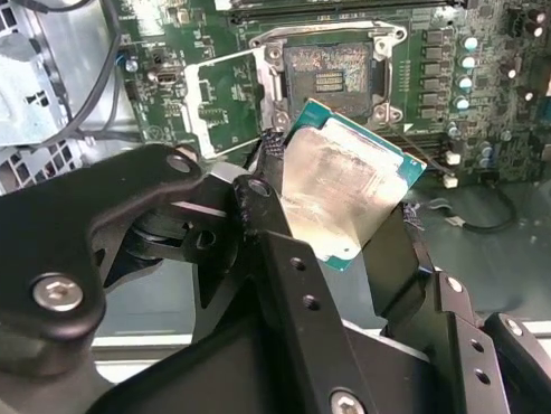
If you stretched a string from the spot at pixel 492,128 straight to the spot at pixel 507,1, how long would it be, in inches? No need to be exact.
approximately 3 in
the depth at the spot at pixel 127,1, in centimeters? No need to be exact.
approximately 29 cm
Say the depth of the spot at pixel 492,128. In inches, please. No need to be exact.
approximately 12 in
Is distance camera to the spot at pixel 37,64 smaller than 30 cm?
yes
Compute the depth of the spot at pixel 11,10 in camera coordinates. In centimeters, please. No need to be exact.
approximately 30 cm
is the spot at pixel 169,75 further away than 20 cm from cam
yes
